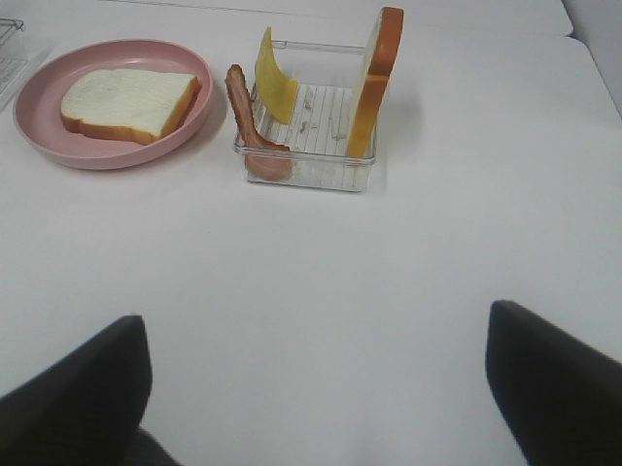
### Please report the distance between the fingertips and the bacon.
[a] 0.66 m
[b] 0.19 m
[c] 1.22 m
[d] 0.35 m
d

